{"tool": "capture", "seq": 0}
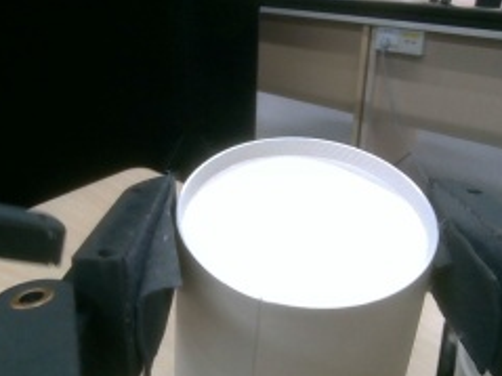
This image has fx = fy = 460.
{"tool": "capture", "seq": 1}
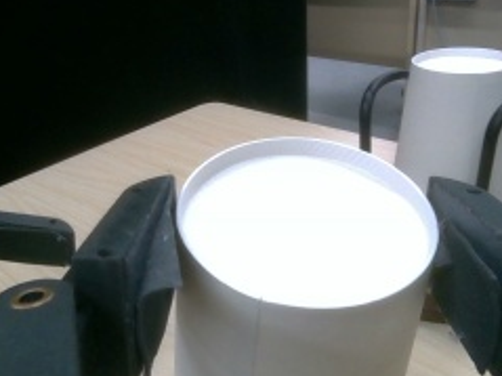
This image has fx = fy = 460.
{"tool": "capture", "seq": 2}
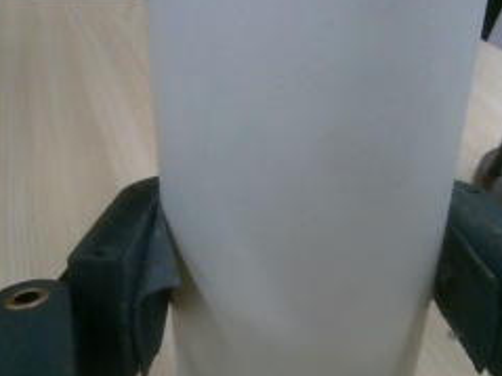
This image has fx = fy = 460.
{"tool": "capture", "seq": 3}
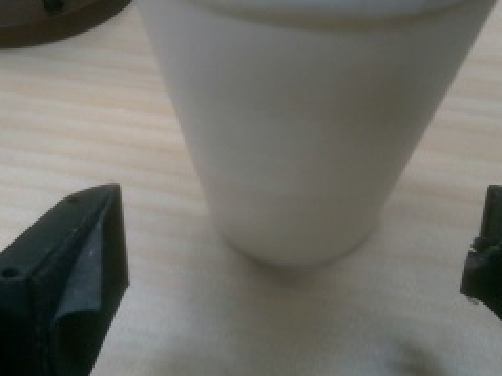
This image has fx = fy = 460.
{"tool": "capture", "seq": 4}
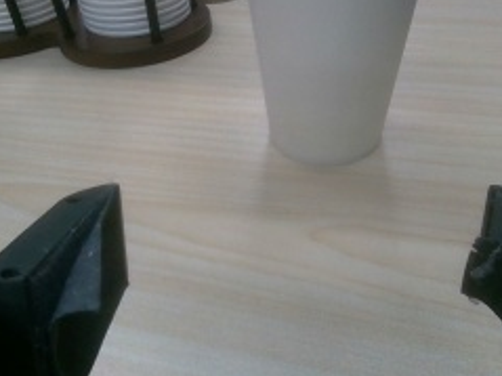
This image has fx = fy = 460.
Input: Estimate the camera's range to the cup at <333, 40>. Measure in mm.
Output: 160
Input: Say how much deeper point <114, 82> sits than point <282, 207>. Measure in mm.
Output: 89
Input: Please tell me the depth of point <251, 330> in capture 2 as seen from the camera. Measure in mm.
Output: 75
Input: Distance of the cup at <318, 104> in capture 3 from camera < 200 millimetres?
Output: yes
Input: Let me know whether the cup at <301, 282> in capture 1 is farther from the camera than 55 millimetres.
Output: yes
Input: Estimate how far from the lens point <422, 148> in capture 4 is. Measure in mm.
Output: 211
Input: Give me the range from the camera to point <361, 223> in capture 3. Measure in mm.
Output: 117
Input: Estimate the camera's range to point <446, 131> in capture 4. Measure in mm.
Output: 220
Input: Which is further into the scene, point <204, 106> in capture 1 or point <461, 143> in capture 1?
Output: point <204, 106> in capture 1
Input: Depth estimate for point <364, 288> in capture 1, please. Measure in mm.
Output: 71
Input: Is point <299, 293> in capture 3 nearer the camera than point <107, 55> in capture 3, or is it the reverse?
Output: point <299, 293> in capture 3
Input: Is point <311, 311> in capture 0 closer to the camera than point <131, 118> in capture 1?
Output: yes
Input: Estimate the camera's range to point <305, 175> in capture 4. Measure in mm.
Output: 201
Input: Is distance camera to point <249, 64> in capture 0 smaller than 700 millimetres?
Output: no
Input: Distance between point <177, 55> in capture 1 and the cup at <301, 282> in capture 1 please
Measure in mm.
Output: 1385
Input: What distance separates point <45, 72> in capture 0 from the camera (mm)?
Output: 1162
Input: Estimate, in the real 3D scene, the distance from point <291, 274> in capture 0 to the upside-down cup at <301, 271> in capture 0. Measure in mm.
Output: 2
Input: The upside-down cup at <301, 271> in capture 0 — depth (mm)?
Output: 75
